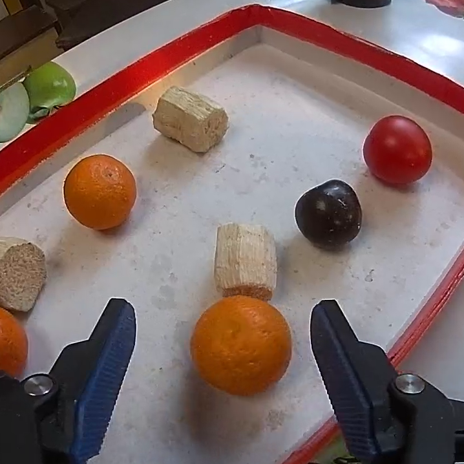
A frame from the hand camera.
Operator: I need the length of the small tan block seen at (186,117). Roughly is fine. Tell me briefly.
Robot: Roughly 4 centimetres.
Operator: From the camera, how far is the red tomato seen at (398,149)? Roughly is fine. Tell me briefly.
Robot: Depth: 16 centimetres.
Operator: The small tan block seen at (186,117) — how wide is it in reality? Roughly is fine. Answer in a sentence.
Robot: It's about 3 centimetres across.
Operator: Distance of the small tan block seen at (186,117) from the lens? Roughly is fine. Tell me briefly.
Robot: Estimated at 20 centimetres.
